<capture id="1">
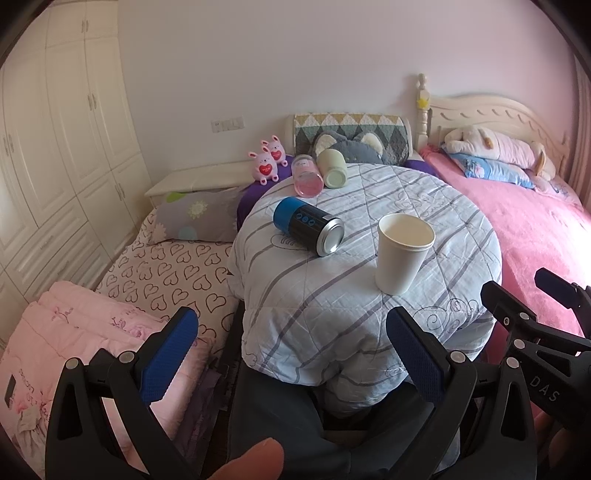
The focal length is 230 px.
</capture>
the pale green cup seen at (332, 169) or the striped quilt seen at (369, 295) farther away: the pale green cup
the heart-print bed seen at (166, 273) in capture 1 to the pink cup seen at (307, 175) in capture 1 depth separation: 50.9 cm
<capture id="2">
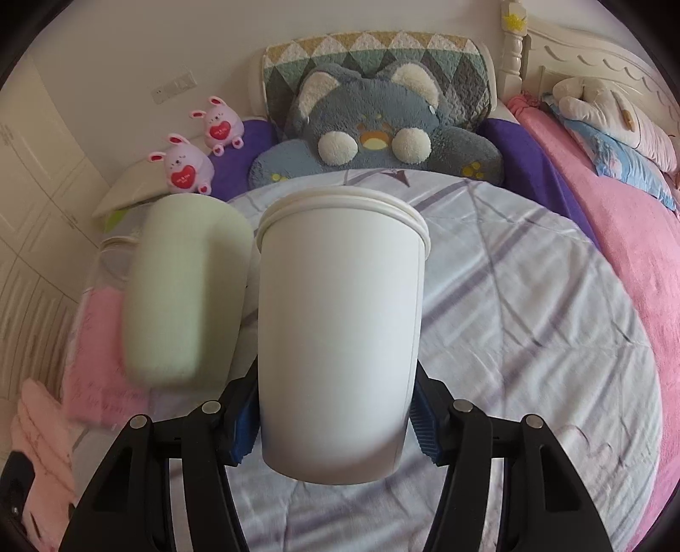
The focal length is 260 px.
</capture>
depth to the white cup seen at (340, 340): 7.6 cm
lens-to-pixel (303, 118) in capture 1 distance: 122.0 cm
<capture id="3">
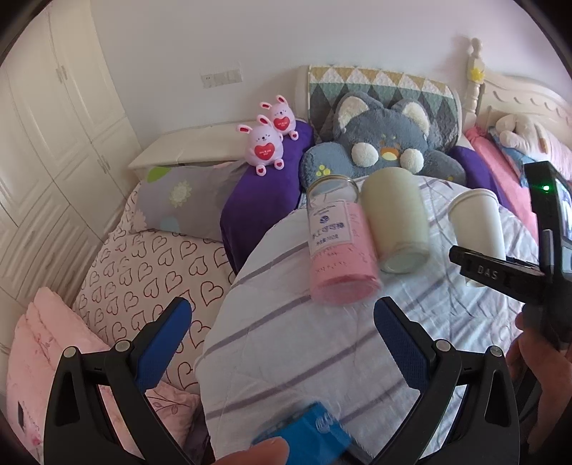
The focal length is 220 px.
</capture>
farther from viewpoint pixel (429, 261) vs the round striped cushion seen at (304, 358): pixel (429, 261)
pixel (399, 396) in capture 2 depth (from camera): 8.2 cm
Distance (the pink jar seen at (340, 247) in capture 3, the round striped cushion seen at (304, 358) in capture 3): 10.9 cm
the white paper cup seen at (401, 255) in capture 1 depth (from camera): 23.5 cm
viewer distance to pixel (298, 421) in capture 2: 7.5 cm
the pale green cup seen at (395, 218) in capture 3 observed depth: 20.0 cm
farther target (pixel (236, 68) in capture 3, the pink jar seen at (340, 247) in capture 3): pixel (236, 68) in capture 3
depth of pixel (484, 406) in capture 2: 11.4 cm
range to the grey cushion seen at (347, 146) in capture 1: 107.1 cm
